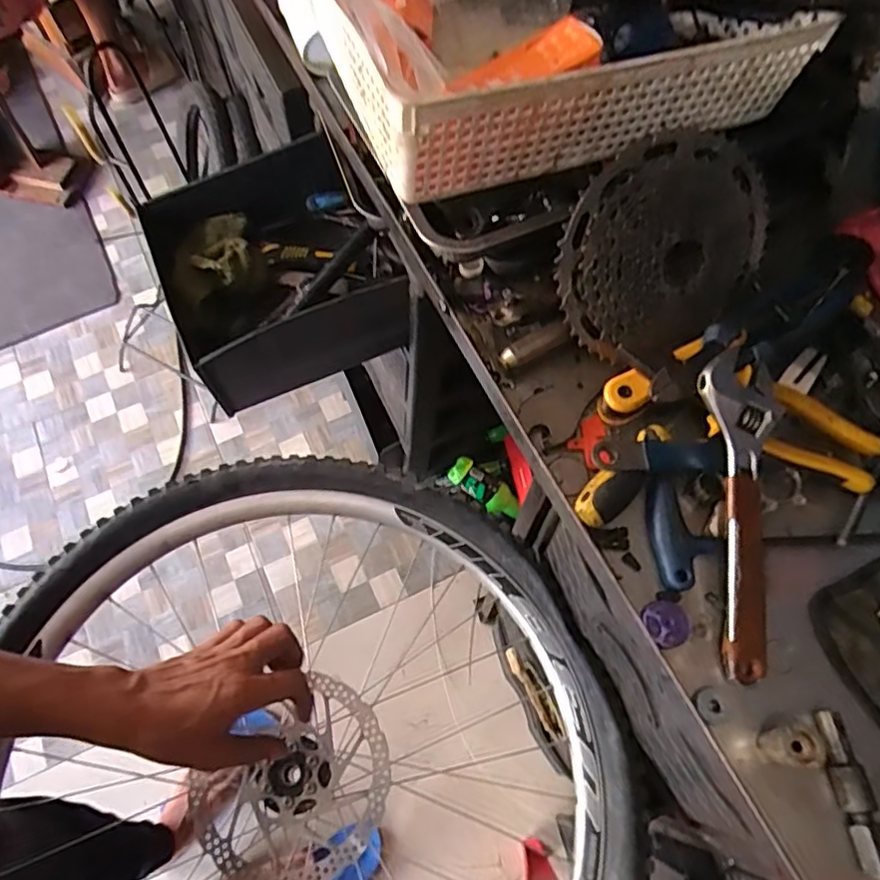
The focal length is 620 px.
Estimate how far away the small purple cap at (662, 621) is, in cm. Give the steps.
Edge pixels: (653, 600), (680, 646)
Actual size ≈ 4.0 cm
Size in pixels = √((680 − 653)² + (646 − 600)²) = 53 px
Distance = focal length × actual size / size in pixels = 620 × 4.0 / 53 = 46.8 cm
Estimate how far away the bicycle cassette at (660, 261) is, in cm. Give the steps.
Edge pixels: (660, 136), (660, 361)
Actual size ≈ 17.7 cm
Size in pixels = 361 − 136 = 225 px
Distance = focal length × actual size / size in pixels = 620 × 17.7 / 225 = 48.8 cm
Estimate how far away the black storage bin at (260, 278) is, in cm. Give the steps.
Edge pixels: (179, 337), (394, 251)
Actual size ≈ 31.8 cm
Size in pixels = √((394 − 179)² + (337 − 251)²) = 232 px
Distance = focal length × actual size / size in pixels = 620 × 31.8 / 232 = 85.0 cm
